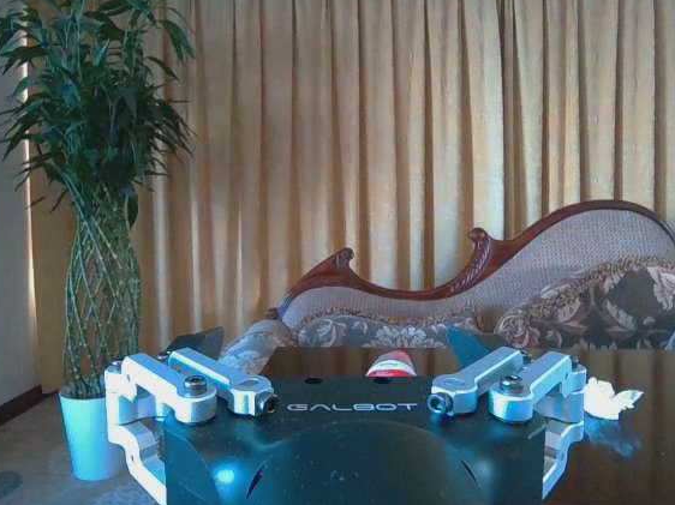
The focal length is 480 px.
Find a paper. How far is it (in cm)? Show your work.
Position in the image: (604, 402)
Endpoints: (605, 420), (614, 390)
Span in pixels = √((614 - 605)² + (420 - 390)²) = 31 px
Real span ≈ 3.8 cm
Distance = focal length × real span / span in pixels = 480 × 3.8 / 31 = 58.8 cm
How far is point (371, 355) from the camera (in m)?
0.811
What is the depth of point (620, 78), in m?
2.475
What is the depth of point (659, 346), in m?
1.602
